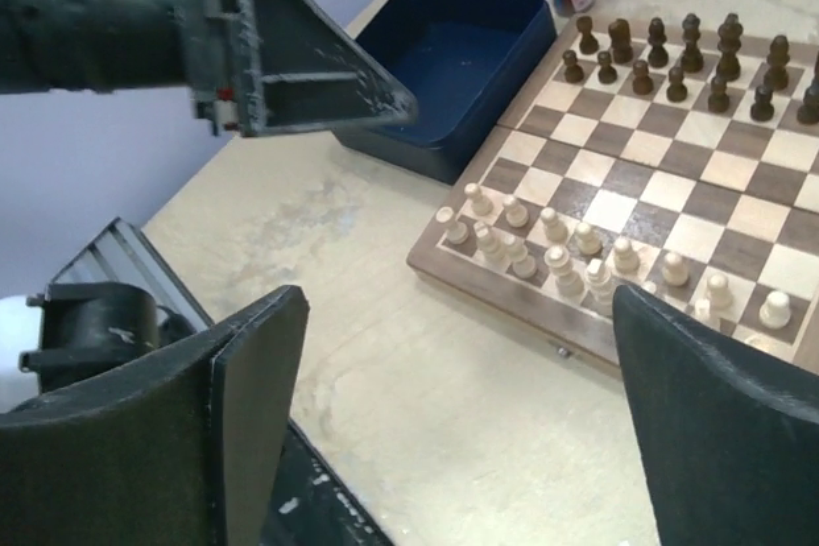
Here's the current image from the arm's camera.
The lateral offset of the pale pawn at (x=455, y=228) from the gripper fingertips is 5 millimeters left.
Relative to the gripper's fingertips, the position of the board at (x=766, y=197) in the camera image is higher.
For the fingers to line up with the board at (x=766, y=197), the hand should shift 200 millimeters right.
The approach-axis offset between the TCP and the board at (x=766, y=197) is 173 millimeters.
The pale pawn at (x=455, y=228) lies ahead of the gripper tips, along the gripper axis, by 202 millimeters.
